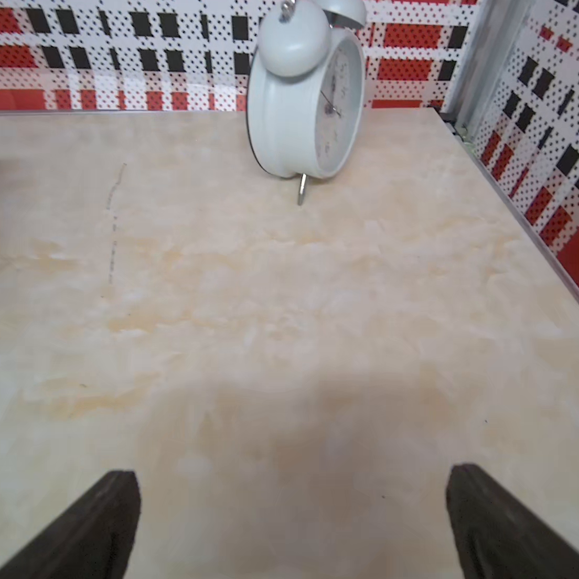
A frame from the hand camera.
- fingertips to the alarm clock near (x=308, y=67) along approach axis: 20.9 cm
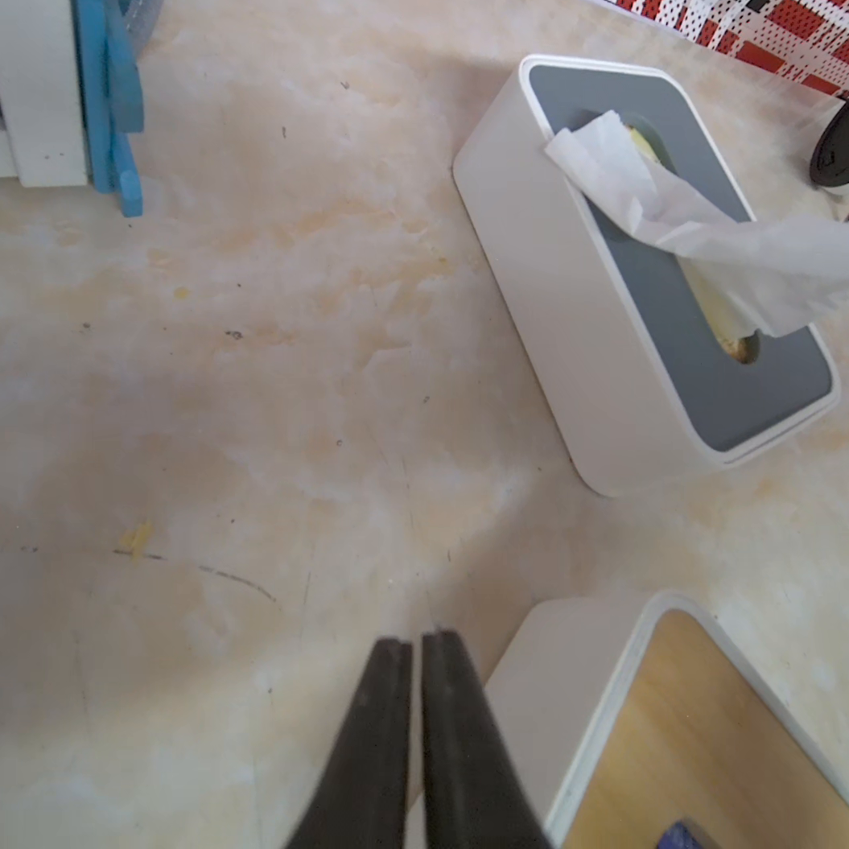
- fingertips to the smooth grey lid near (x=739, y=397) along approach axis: 12.4 cm
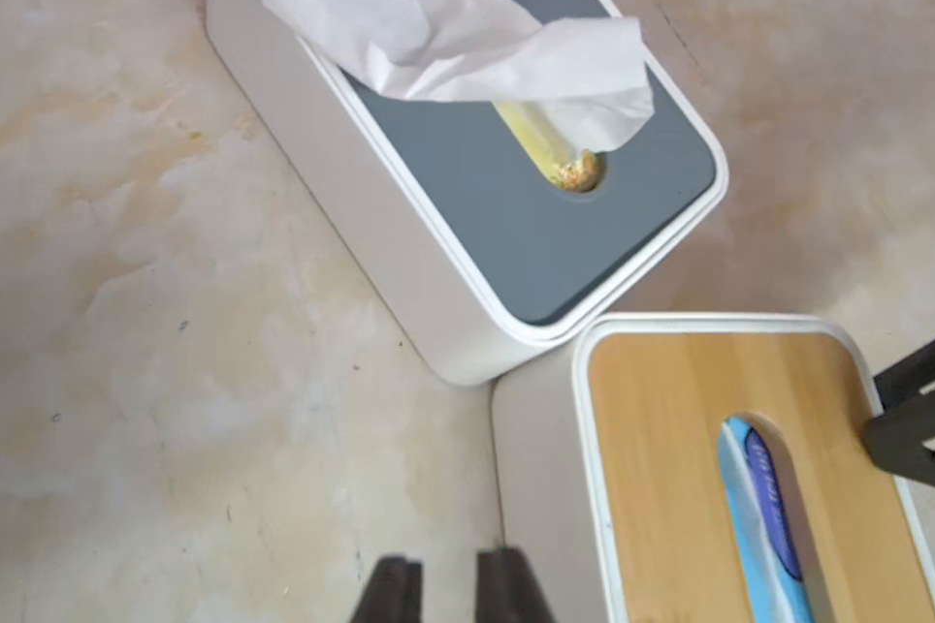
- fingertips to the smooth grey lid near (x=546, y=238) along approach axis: 11.8 cm
